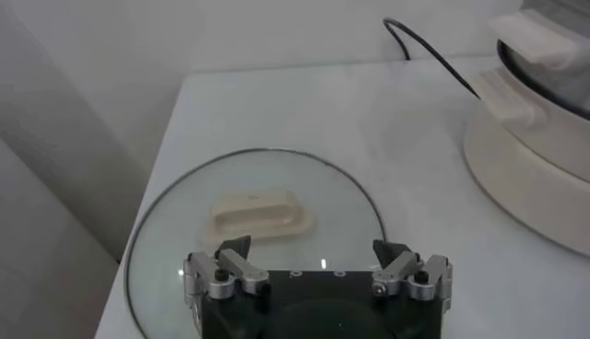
<question>camera to the surface at column 518, row 319 longer than camera to the surface at column 227, row 129?
A) No B) Yes</question>
<answer>A</answer>
<question>What's the camera's distance to the surface at column 384, row 122?
A) 30.3 cm B) 46.6 cm</question>
<answer>B</answer>
<question>Distance from the surface at column 466, row 293 to the cream handle located at column 259, row 212?
A) 3.3 cm B) 21.1 cm C) 6.2 cm D) 11.4 cm</question>
<answer>B</answer>
<question>Compute the depth of the cream handle located at column 259, row 212 in camera coordinates.
A) 11.5 cm B) 48.0 cm C) 18.5 cm D) 29.8 cm</question>
<answer>D</answer>
<question>Please report the distance between the lens and the surface at column 63, row 239.
A) 40.0 cm B) 60.4 cm</question>
<answer>B</answer>
<question>The surface at column 412, row 16 is how far from the camera?
A) 112.9 cm B) 55.0 cm</question>
<answer>B</answer>
<question>what is distance of the surface at column 571, row 128 to the camera
A) 11.9 cm B) 24.9 cm</question>
<answer>B</answer>
<question>Need depth of the surface at column 466, row 293 from the camera.
A) 19.3 cm B) 28.5 cm</question>
<answer>B</answer>
